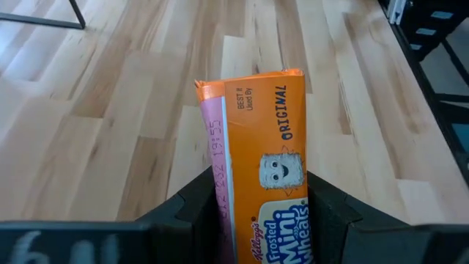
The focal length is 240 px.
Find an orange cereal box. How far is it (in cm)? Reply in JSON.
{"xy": [253, 105], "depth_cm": 7.4}
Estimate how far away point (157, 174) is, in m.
0.253
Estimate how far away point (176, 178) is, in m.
0.253
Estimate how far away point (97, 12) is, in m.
0.369
